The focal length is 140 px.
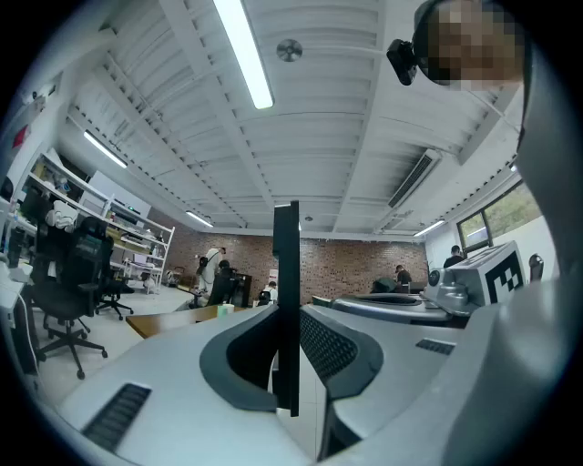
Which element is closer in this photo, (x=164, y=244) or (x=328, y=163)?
(x=328, y=163)

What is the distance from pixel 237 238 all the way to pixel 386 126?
4.931 meters

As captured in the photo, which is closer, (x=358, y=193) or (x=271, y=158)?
(x=271, y=158)

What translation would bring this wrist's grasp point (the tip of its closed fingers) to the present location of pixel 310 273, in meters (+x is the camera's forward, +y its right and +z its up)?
(3.779, 0.539, -1.238)

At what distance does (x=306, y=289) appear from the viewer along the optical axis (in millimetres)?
3711

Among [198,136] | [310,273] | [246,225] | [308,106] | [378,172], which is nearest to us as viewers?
[308,106]

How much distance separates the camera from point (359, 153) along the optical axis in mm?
1625

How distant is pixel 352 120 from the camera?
132.7 cm

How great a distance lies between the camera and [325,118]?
4.491 feet

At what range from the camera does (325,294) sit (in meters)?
3.583

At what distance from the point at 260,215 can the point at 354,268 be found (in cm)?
321.6

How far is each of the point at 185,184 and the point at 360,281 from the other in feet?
17.114

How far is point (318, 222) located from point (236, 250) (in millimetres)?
2913

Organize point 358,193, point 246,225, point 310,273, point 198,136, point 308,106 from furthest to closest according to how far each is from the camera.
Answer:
point 246,225
point 310,273
point 358,193
point 198,136
point 308,106

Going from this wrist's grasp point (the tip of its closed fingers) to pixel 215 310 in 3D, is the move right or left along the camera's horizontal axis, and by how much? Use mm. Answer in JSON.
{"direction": "left", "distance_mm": 626}

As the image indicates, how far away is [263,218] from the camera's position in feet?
13.837

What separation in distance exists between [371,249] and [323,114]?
3854 millimetres

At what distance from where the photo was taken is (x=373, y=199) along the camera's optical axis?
2.758 metres

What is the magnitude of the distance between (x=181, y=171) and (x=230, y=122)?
5.128 ft

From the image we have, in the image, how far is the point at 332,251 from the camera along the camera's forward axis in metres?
4.054

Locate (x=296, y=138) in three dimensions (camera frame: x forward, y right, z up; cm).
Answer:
(168.7, 6.8, 125.9)

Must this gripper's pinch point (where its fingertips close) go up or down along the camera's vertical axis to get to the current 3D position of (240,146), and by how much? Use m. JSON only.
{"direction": "up", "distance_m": 1.213}

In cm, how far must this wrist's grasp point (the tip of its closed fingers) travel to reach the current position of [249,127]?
207.5

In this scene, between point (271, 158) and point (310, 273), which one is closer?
point (271, 158)

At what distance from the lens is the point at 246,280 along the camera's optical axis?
3.865m

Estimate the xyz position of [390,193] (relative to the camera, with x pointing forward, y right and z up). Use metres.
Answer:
(2.480, 2.088, 0.770)

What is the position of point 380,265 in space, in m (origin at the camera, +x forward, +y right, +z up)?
(3.634, 2.672, -1.077)
